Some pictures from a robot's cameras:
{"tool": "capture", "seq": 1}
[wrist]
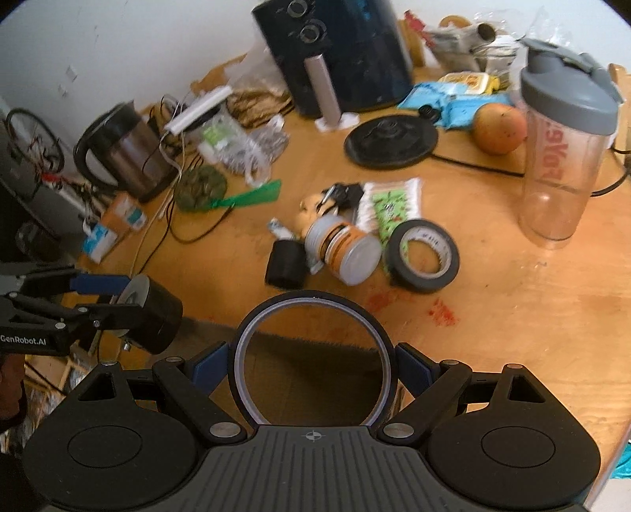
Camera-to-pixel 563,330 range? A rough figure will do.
18 centimeters
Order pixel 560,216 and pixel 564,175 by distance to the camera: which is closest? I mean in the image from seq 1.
pixel 564,175
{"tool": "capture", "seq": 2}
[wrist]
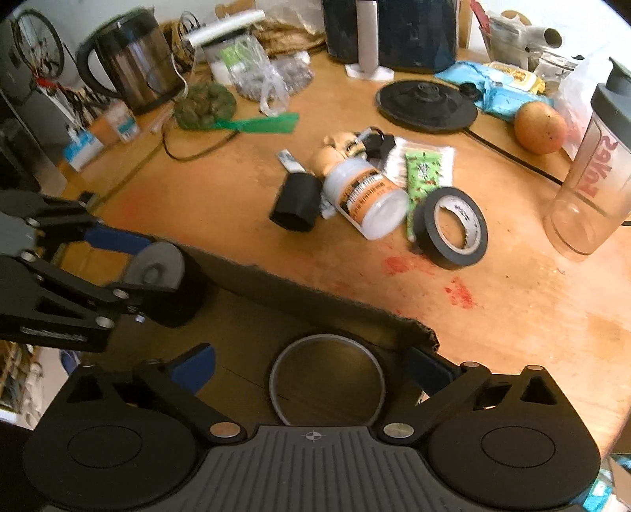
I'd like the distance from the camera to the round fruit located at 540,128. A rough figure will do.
26 centimeters
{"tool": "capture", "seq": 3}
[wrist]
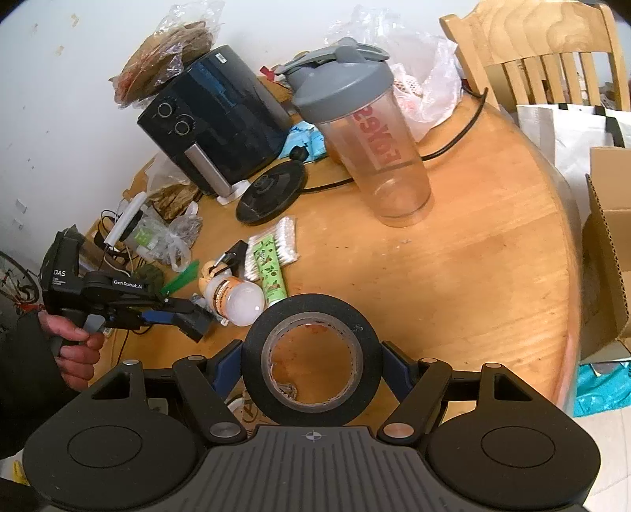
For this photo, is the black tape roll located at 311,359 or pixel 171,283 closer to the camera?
the black tape roll located at 311,359
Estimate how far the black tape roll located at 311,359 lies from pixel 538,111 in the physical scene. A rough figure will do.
49 centimeters
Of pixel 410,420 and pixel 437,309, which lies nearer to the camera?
pixel 410,420
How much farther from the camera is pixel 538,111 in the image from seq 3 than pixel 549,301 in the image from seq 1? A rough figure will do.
11 centimeters
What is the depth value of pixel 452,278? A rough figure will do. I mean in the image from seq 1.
23 centimeters
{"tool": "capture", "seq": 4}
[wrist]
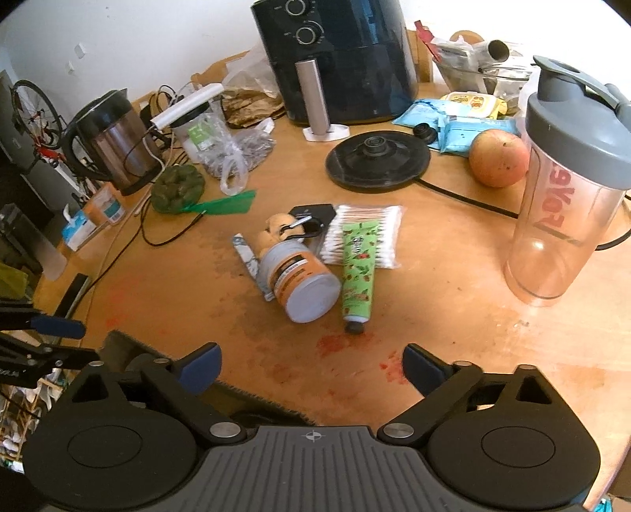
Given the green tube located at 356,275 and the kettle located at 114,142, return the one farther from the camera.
the kettle
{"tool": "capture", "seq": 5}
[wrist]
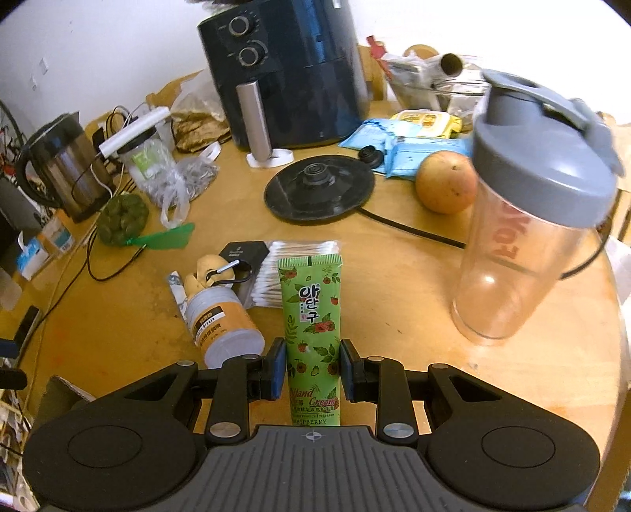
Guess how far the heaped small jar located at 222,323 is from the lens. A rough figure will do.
21 centimeters
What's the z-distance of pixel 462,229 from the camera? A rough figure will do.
29 centimeters
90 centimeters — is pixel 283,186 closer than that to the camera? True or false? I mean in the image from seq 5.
true
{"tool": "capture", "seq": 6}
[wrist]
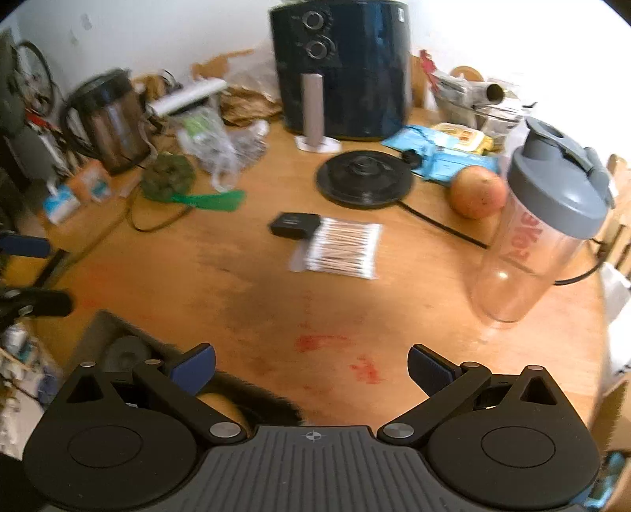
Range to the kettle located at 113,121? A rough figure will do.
44 centimeters
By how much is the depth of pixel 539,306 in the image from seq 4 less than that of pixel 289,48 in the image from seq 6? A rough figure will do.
17 centimeters
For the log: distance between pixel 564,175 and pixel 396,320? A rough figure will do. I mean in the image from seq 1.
19 centimeters
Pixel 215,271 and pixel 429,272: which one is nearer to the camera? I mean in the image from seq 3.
pixel 429,272
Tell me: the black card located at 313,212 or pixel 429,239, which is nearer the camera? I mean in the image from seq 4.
pixel 429,239
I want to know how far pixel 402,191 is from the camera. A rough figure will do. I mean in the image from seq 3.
25 centimeters
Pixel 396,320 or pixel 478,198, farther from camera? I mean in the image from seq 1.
pixel 478,198
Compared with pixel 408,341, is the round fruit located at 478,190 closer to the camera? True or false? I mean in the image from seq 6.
false
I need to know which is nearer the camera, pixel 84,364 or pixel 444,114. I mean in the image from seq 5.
pixel 84,364
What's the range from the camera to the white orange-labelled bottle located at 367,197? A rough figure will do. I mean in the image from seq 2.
23 centimeters
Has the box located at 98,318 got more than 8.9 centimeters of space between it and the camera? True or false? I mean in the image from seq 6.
true
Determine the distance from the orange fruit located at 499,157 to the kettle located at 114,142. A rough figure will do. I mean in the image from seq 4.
64 centimeters
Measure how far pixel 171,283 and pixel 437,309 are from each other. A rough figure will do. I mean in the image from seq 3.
44 centimeters
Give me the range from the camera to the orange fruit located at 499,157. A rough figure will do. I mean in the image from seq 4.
26 centimeters
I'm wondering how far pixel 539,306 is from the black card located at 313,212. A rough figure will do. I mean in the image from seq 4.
25 centimeters
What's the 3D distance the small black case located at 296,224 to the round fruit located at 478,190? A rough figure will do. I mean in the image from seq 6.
23 centimeters
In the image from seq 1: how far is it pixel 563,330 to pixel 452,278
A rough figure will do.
11 centimeters
